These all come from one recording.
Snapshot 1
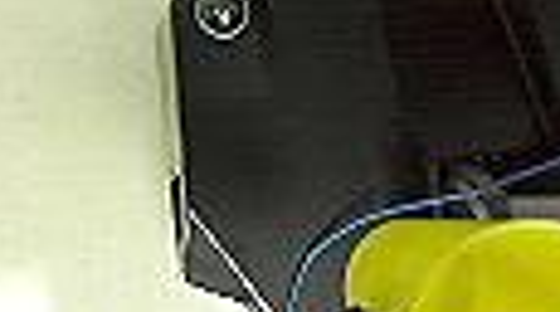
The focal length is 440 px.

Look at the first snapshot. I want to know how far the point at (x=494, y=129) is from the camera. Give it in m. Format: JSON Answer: {"result_m": 0.495}
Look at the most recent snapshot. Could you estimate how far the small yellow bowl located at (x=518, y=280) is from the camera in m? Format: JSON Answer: {"result_m": 0.175}
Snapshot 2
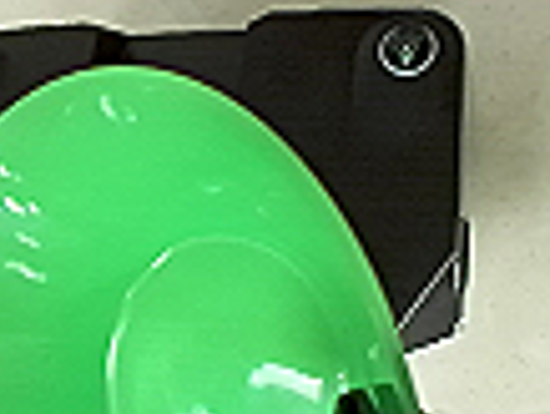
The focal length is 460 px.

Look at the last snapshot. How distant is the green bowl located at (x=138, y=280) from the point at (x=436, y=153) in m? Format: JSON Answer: {"result_m": 0.308}
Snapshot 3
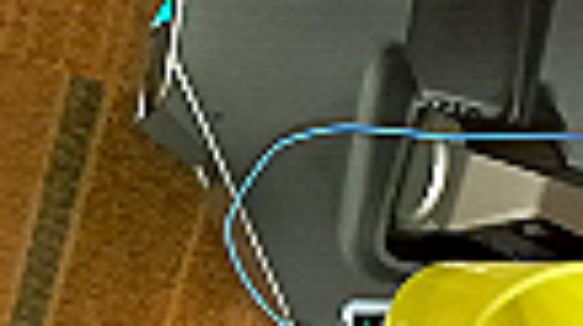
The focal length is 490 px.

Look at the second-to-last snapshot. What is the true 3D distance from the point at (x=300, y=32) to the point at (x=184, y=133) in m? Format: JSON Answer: {"result_m": 0.356}
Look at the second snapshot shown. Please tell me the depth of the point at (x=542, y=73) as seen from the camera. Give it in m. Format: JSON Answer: {"result_m": 0.659}
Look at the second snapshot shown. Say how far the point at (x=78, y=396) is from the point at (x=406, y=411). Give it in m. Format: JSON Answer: {"result_m": 0.138}
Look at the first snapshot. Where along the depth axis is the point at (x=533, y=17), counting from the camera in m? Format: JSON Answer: {"result_m": 0.506}
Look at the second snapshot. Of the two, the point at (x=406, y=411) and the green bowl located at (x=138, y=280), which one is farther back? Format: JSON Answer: {"result": "green bowl located at (x=138, y=280)"}
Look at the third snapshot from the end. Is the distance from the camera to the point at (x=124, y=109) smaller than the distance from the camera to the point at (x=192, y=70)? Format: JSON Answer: {"result": false}
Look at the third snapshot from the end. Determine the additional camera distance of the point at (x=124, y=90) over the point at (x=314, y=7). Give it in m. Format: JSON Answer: {"result_m": 0.254}
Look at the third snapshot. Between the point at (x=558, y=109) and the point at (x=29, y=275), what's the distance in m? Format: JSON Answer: {"result_m": 0.772}
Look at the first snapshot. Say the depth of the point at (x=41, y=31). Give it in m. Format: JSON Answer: {"result_m": 0.704}
